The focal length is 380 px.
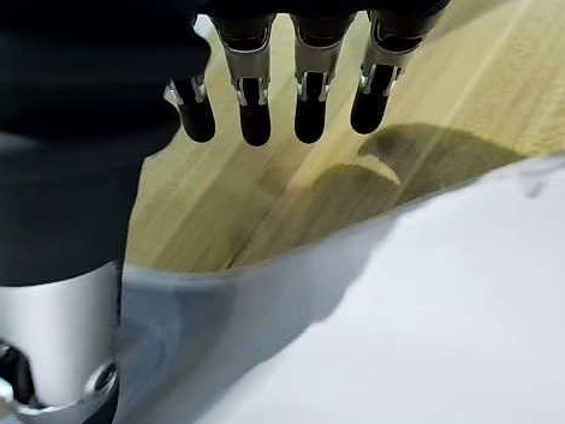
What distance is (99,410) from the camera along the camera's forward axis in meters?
0.09

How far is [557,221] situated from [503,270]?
0.03 metres

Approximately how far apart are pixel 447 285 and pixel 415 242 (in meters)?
0.02

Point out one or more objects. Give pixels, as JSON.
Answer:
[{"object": "wooden shelf", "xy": [482, 46]}, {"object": "grey slipper", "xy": [457, 298]}]

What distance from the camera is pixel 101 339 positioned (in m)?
0.08

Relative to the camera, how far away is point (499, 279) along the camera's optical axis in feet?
0.38

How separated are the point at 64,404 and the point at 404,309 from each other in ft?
0.30

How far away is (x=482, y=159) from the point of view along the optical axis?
0.17 meters

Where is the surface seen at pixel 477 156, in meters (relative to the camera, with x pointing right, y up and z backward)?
(0.086, 0.024, -0.167)

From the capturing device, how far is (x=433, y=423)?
0.318ft

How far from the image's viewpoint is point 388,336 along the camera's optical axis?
114 millimetres

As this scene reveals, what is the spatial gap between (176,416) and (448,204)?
0.372ft

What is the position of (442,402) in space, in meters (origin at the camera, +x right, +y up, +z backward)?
(0.041, -0.049, -0.099)

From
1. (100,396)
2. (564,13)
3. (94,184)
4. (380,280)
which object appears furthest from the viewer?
(564,13)

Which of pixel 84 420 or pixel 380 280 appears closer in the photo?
pixel 84 420

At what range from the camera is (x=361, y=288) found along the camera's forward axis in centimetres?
12.6

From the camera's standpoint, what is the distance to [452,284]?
0.12 meters
